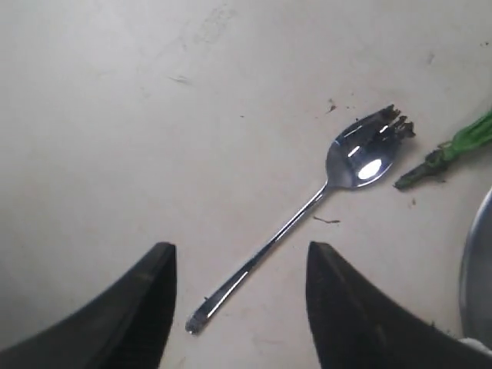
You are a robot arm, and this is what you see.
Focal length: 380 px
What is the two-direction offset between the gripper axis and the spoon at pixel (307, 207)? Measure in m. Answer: 0.046 m right; 0.046 m down
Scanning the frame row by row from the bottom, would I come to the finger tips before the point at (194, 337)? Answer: no
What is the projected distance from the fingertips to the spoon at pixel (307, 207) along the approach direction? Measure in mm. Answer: about 139 mm
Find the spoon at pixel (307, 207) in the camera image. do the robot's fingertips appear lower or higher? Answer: lower
